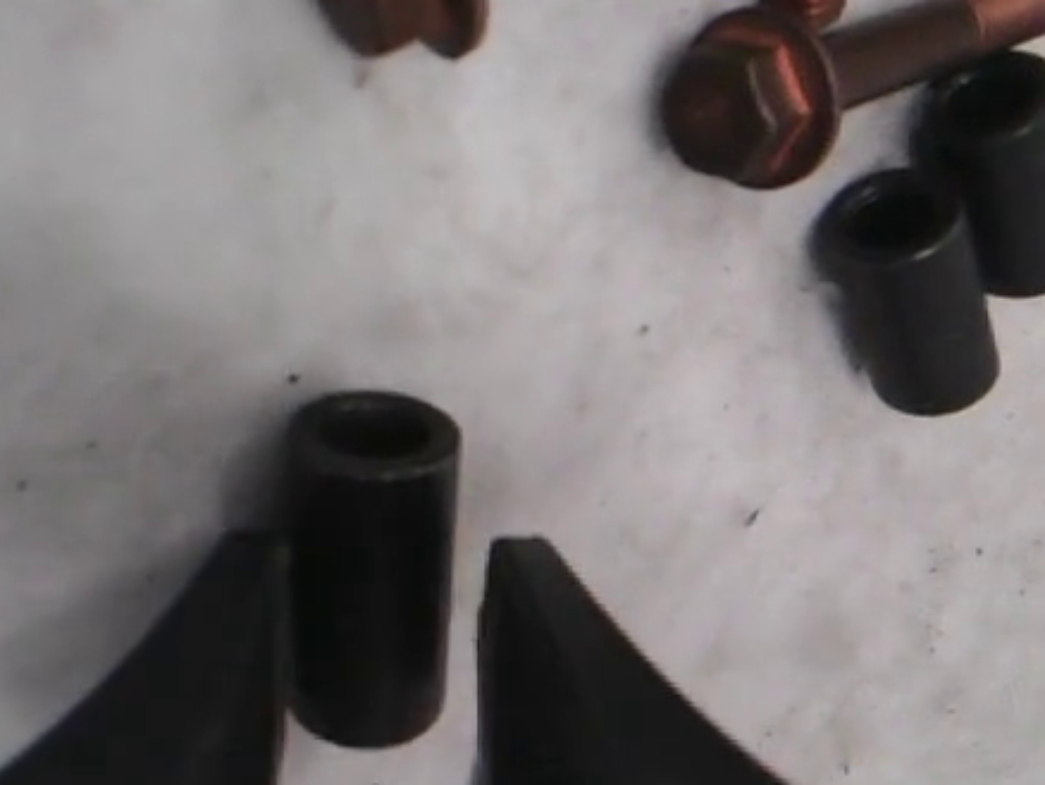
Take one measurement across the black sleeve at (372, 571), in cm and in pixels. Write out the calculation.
Actual size ≈ 3.7 cm
Edge pixels: (372, 392), (372, 748)
Size in the image = 748 - 392 = 356 px
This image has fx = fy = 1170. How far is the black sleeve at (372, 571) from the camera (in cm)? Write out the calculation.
Depth = focal length · actual size / size in the image = 1170 · 3.7 / 356 = 12.2 cm
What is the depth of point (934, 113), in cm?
16.2
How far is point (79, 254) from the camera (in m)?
0.102
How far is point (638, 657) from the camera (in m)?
0.091
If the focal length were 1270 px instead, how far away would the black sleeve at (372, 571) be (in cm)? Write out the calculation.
Depth = focal length · actual size / size in the image = 1270 · 3.7 / 356 = 13.2 cm
